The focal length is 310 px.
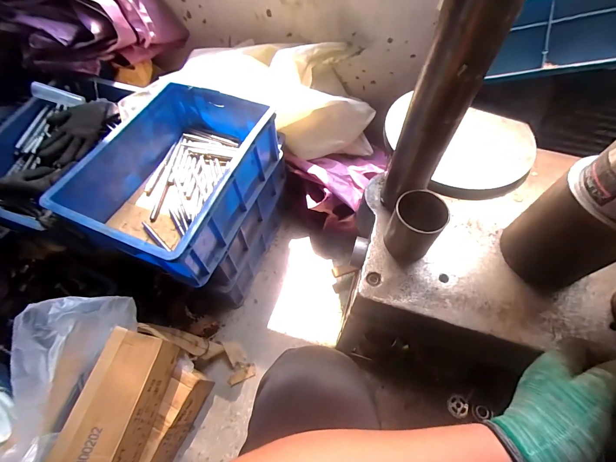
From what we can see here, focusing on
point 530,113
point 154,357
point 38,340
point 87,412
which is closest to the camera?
point 38,340

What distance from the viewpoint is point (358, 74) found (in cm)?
96.2

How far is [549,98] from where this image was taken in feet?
2.110

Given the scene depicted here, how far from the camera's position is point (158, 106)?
706mm

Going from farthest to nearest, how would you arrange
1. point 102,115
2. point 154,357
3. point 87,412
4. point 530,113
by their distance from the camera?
point 102,115 → point 530,113 → point 154,357 → point 87,412

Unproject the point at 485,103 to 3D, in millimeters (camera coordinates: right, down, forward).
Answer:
(394, -283, 687)

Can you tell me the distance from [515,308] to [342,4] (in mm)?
830

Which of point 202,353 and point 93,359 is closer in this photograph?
point 93,359

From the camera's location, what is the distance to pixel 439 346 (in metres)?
0.753

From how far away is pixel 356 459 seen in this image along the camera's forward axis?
0.264m

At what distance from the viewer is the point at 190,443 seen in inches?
28.52

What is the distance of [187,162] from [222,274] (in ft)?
0.929

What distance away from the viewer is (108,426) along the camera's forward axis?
530 mm

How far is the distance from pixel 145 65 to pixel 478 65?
920 millimetres

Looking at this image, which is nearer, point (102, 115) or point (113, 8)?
point (113, 8)

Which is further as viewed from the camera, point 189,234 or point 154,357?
point 154,357

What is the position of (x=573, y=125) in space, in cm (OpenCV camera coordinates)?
(54.8, -21.7, 64.0)

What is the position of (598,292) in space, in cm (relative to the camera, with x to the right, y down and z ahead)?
(41.4, 8.7, 44.1)

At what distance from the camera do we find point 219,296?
32.11 inches

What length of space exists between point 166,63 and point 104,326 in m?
0.876

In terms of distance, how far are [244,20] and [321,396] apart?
100.5 cm

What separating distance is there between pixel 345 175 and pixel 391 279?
1.458ft

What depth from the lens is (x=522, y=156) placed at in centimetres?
54.6
